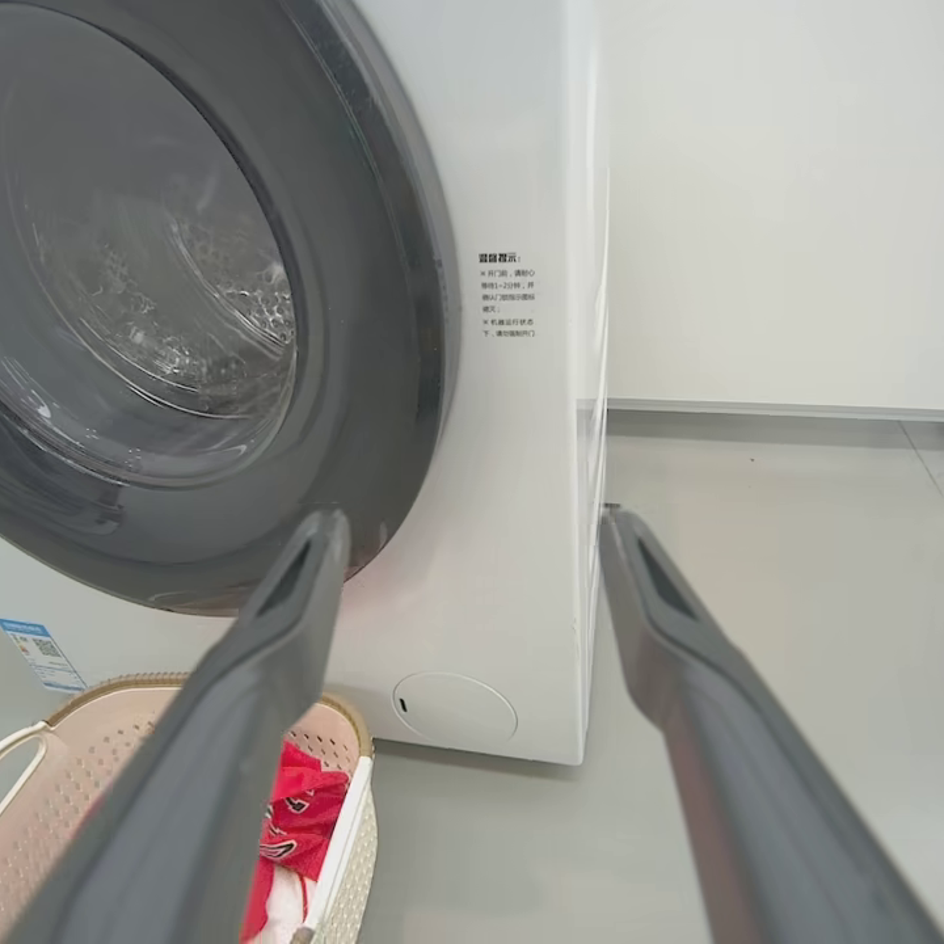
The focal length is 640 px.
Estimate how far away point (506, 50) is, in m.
0.266
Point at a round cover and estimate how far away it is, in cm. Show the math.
Position in the image: (454, 708)
Endpoints: (392, 704), (516, 718)
Size in the image = √((516 - 392)² + (718 - 704)²) = 125 px
Actual size ≈ 10.6 cm
Depth = focal length × actual size / size in the image = 640 × 10.6 / 125 = 54.3 cm
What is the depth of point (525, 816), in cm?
54.2
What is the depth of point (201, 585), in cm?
44.2
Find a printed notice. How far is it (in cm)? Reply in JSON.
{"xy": [509, 296], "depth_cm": 32.6}
